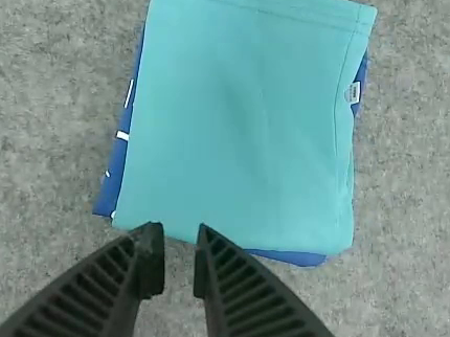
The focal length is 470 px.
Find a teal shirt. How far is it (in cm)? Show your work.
Position in the image: (252, 109)
Opposite edges: (128, 86), (353, 145)
Size in pixels = sqrt((353 - 128)^2 + (145 - 86)^2) = 233 px
Actual size: about 14.4 cm
Depth = focal length * actual size / size in pixels = 470 * 14.4 / 233 = 29.0 cm
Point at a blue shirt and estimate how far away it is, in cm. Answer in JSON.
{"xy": [116, 179], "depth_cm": 29.0}
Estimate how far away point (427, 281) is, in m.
0.355
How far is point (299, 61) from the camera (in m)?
0.293
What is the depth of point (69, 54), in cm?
30.8
